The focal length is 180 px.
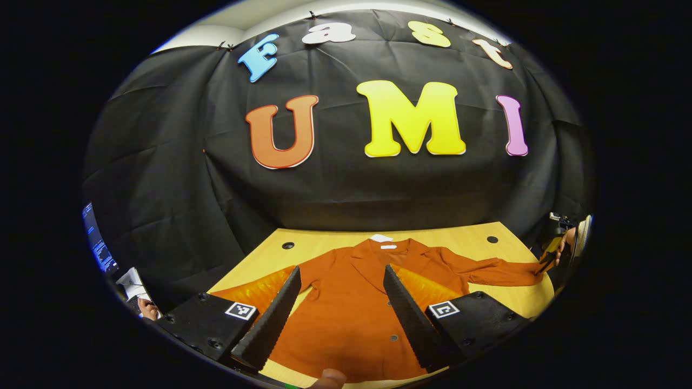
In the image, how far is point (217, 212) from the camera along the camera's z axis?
667mm

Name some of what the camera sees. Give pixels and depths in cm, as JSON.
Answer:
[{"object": "orange jacket", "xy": [346, 313], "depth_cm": 30.7}, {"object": "wooden table", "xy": [324, 243], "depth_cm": 65.9}]

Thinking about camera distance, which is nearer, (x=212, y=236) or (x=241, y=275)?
(x=241, y=275)

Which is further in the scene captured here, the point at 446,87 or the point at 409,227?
the point at 409,227

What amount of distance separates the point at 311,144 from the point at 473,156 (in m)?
0.571

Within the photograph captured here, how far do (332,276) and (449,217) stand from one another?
1.650 ft

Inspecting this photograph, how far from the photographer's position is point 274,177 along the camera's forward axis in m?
0.628

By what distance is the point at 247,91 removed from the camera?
0.532 m

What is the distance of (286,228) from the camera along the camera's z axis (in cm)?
79.5

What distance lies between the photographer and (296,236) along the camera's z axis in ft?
2.407

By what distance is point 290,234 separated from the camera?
75.5 cm

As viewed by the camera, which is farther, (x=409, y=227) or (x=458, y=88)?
(x=409, y=227)

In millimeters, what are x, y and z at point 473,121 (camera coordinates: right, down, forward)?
(445, -303, 416)

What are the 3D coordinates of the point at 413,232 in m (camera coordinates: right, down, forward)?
(0.282, 0.157, 0.659)

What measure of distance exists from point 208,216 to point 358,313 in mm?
785

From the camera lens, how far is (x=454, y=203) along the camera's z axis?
1.819ft

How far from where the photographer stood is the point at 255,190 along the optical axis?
66.6cm

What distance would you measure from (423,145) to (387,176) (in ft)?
0.557
